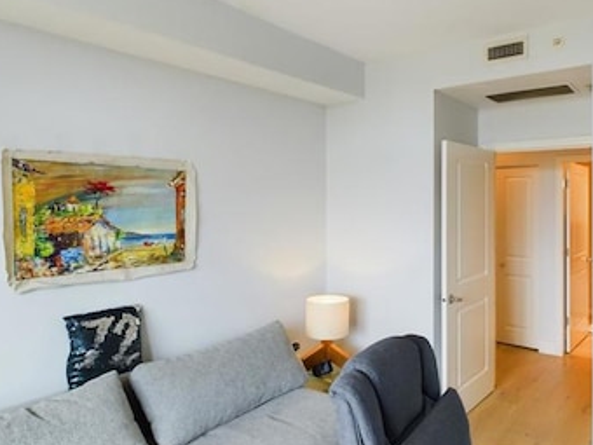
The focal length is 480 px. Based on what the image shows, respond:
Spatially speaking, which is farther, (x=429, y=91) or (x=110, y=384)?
(x=429, y=91)

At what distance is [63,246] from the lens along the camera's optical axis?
8.01 feet

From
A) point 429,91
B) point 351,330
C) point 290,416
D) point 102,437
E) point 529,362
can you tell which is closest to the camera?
point 102,437

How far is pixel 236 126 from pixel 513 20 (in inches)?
69.1

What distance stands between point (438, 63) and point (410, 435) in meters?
2.48

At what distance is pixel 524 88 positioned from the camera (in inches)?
114

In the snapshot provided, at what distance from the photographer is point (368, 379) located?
1241 millimetres

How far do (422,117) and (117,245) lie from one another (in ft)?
6.42

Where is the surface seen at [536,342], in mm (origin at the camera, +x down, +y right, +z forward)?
(1236, 2464, 4539)

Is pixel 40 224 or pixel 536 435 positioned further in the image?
pixel 536 435

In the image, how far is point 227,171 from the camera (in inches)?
122

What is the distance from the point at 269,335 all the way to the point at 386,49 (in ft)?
6.42

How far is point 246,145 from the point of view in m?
3.19

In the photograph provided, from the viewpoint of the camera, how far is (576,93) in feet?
9.48

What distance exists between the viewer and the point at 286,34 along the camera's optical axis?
2869 mm

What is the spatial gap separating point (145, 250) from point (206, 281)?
0.42 m

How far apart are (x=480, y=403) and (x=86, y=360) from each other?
2.66 m

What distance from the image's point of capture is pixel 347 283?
3.58 m

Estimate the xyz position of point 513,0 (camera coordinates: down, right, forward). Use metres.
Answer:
(-1.12, 1.10, 2.28)

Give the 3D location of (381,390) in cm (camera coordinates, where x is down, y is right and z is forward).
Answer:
(45, 23, 126)

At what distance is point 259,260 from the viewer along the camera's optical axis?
324 cm

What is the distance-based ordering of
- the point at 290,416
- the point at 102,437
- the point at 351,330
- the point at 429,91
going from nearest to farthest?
1. the point at 102,437
2. the point at 290,416
3. the point at 429,91
4. the point at 351,330

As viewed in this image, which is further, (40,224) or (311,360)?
(311,360)
